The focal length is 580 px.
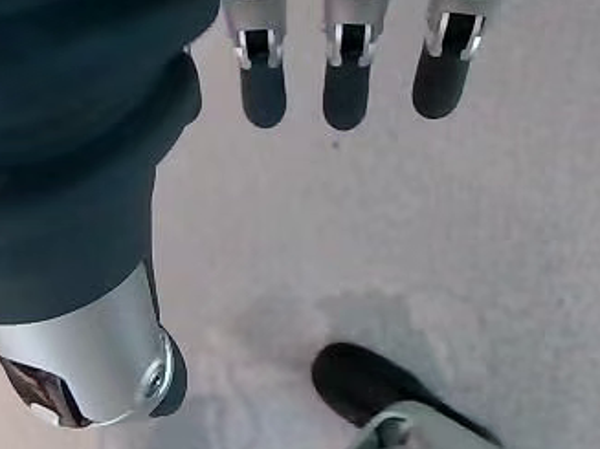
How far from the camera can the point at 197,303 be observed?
606 millimetres

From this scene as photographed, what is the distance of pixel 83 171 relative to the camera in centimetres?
8.4

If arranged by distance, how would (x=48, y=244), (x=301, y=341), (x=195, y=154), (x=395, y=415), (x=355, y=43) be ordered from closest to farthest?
(x=48, y=244) < (x=355, y=43) < (x=395, y=415) < (x=301, y=341) < (x=195, y=154)

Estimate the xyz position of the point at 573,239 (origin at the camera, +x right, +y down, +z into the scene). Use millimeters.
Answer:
(275, 15, 593)

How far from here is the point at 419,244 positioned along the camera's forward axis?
1.981 ft

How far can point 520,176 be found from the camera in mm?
614

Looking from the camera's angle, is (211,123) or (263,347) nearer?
(263,347)

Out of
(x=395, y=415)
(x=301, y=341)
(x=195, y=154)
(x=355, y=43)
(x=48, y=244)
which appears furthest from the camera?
(x=195, y=154)

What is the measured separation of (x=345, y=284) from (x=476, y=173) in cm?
18.2

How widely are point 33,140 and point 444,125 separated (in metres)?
0.599

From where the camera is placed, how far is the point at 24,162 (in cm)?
7.9

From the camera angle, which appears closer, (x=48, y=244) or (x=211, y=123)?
(x=48, y=244)

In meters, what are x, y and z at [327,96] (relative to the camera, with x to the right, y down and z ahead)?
(0.009, -0.044, 0.201)

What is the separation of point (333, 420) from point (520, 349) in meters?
0.195

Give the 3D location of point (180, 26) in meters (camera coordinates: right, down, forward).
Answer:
(-0.016, -0.026, 0.078)

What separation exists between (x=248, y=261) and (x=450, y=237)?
21.2cm

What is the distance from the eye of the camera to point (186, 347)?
1.954 ft

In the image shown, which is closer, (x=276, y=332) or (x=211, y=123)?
(x=276, y=332)

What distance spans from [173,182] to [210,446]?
0.283m

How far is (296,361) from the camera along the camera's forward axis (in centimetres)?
58.2

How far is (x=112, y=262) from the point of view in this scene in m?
0.108

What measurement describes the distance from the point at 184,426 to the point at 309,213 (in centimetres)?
25.4

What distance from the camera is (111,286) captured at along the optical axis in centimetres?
11.5
